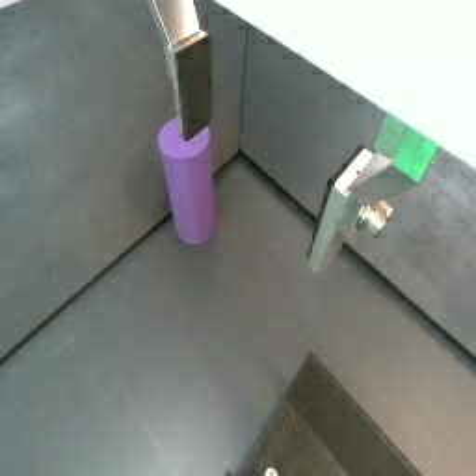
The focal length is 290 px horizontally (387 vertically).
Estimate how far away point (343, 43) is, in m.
0.073
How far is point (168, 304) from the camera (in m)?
0.314
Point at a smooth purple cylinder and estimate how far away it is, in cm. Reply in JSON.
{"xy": [186, 164], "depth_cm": 27.5}
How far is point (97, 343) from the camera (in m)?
0.295
